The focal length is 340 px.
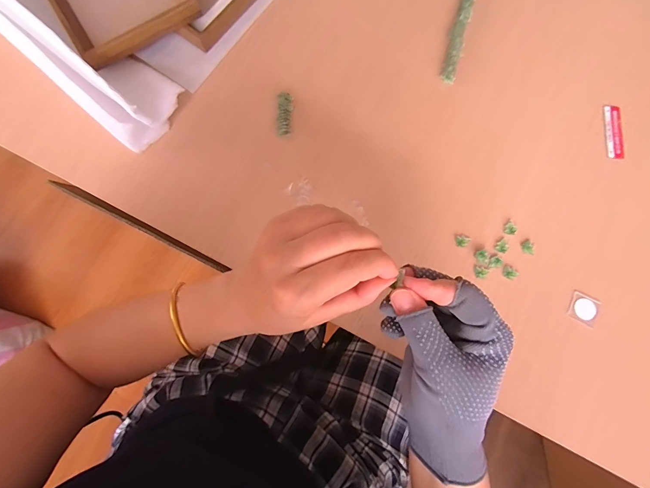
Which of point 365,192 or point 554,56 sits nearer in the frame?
point 365,192

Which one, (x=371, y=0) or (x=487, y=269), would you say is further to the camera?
(x=371, y=0)

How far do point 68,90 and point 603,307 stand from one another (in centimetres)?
63.2

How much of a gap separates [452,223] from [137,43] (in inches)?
16.72

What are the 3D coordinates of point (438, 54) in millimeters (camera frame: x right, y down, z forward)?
(145, -242, 432)

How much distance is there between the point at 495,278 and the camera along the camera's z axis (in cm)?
38.1

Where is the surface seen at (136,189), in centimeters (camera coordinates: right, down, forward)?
(-21.8, -6.4, 39.5)

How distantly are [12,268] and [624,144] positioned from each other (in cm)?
156.5

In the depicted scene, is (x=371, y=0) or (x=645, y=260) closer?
(x=645, y=260)

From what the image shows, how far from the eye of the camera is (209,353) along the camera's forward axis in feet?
1.705

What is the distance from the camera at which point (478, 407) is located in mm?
219

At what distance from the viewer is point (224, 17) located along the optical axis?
42.1 centimetres

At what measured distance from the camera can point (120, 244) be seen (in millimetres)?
1113

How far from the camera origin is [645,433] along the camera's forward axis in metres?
0.354

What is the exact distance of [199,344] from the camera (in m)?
0.286

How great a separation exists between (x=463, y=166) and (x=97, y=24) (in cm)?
49.8

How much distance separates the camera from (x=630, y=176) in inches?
16.06

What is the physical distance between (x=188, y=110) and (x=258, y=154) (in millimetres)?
105

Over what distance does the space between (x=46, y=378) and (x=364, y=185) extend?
0.349m

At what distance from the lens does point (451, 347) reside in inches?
8.82

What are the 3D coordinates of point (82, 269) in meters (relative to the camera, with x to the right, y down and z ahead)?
(-0.789, 0.081, 1.111)
